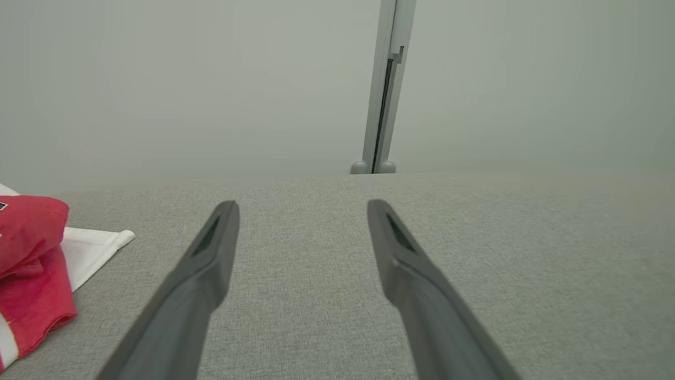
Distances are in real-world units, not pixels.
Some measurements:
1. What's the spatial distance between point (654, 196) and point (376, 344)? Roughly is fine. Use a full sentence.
Taking depth into account, point (654, 196) and point (376, 344) are 49 centimeters apart.
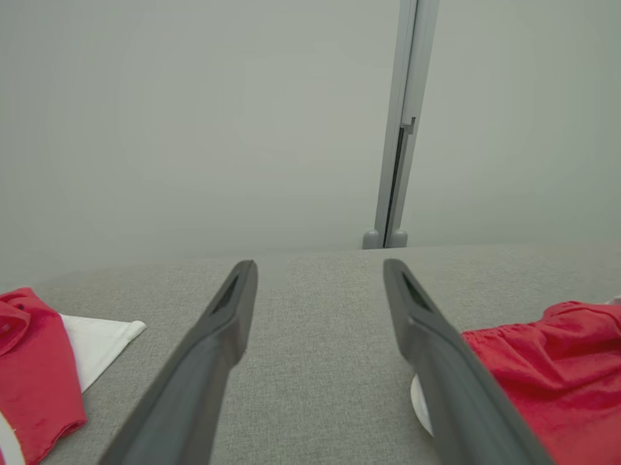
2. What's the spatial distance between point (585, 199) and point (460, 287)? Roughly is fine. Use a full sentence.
Taking depth into account, point (585, 199) and point (460, 287) are 72 centimeters apart.
